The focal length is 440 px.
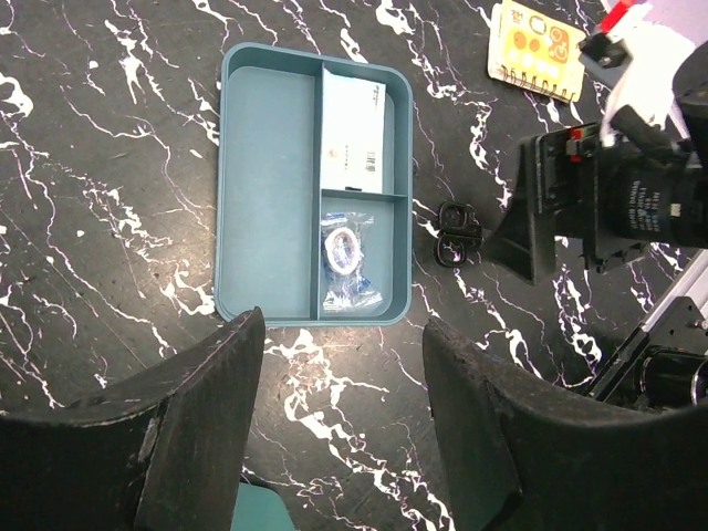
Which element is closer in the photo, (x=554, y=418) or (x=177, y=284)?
(x=554, y=418)

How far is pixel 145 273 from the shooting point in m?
0.32

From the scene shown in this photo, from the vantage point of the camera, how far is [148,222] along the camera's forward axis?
32.5cm

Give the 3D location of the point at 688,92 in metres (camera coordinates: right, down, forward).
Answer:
(0.155, -0.080, 0.194)

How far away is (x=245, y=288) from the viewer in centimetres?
34.4

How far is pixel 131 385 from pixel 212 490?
32 mm

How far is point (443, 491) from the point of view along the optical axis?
15.44 inches

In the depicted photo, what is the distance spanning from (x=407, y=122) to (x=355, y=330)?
7.17 inches

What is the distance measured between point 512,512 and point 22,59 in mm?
395

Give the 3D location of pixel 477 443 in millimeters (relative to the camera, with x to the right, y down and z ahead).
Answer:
(26, 35, 86)

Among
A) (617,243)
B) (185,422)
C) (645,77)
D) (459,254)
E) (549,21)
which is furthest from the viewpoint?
(549,21)

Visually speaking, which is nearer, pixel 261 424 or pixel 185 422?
pixel 185 422

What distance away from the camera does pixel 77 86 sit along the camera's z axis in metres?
0.31

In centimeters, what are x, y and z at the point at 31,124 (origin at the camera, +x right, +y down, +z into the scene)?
(-22.3, -10.2, 30.4)

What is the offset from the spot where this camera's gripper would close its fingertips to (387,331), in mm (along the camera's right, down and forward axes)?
(38, 36, 232)

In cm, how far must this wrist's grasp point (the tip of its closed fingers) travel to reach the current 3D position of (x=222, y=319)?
21.3

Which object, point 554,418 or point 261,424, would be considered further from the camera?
point 261,424

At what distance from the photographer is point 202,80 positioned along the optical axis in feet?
1.12

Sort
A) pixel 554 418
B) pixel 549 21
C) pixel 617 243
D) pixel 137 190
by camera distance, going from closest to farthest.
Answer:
1. pixel 554 418
2. pixel 617 243
3. pixel 137 190
4. pixel 549 21

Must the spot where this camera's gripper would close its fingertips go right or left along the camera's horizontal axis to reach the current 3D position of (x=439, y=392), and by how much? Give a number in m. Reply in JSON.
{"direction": "right", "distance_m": 0.028}

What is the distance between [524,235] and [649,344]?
283mm

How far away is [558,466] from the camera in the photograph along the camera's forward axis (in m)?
0.05

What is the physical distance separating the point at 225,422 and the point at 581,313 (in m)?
0.44

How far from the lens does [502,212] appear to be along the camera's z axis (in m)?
0.42

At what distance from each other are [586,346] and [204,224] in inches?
15.62

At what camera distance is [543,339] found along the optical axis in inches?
17.05

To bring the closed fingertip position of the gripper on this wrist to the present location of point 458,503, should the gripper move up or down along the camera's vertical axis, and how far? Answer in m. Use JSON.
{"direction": "down", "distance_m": 0.036}
